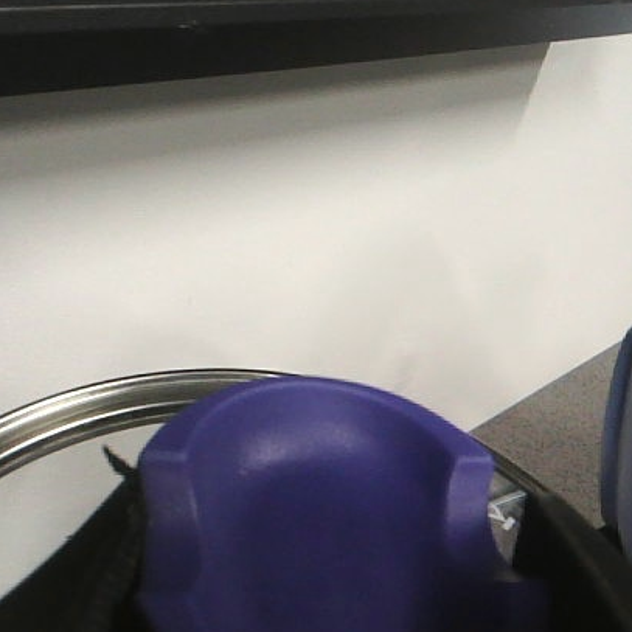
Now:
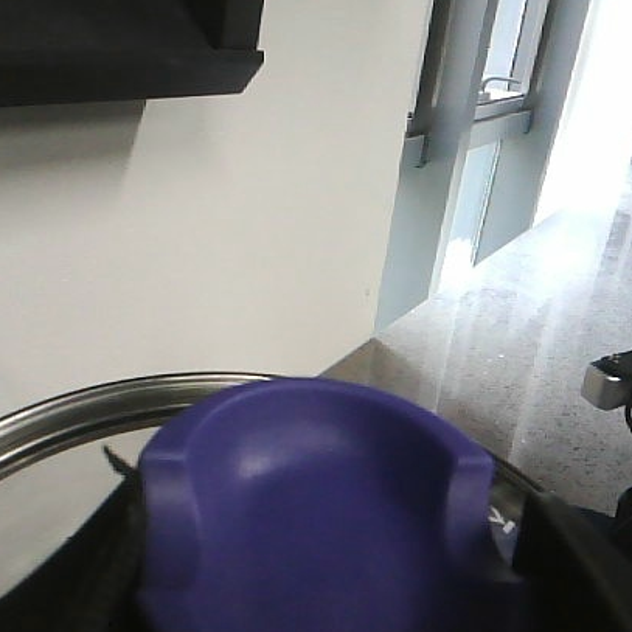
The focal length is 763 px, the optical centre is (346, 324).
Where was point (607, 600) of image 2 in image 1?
on the gripper
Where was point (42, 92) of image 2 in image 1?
[516, 34]
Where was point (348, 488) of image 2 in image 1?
moved
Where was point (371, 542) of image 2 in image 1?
moved
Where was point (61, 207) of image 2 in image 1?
[474, 143]
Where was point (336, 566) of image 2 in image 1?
moved
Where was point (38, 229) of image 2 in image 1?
[456, 163]
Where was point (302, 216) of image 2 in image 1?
out of view
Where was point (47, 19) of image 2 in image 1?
out of view
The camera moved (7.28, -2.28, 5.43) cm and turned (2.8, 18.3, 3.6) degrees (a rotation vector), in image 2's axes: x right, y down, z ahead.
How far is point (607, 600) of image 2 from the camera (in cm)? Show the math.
Same point in image 1: it moves with the camera, so can't triangulate
Depth by eye ≈ 7.6 cm
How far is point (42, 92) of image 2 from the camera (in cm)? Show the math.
Same point in image 1: (516, 34)
Lens distortion: small
With the camera's turn undone = (516, 34) rotated by (-2.8, -18.3, -3.6) degrees = (252, 78)
Shift in x = 252 - 42 = 210 px
Pixels from centre = 252 - 346 = -94 px
Depth = (focal length · move right - pixels from centre · move ahead) / shift = (763 · 7.28 - (-94) · 5.43) / 210 = (5554.64 - (-510.42)) / 210 = 6065.06 / 210 = 28.9 cm
